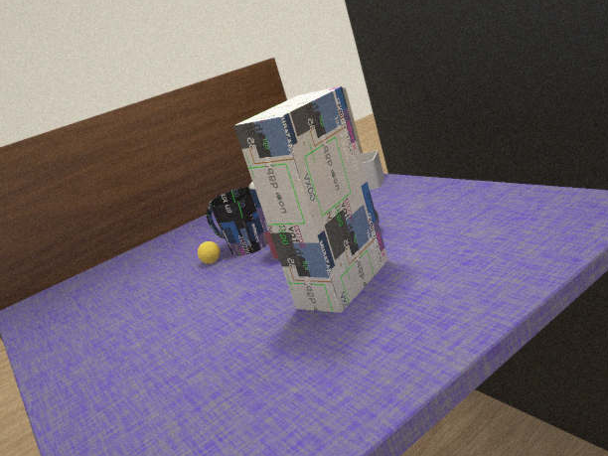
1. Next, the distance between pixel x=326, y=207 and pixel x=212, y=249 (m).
0.36m
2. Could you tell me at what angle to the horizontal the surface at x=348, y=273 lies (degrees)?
90°
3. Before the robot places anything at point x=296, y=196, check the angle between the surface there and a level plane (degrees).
90°
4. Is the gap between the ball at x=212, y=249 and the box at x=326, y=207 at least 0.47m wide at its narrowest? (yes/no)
no
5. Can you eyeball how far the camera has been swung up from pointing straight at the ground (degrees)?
70°
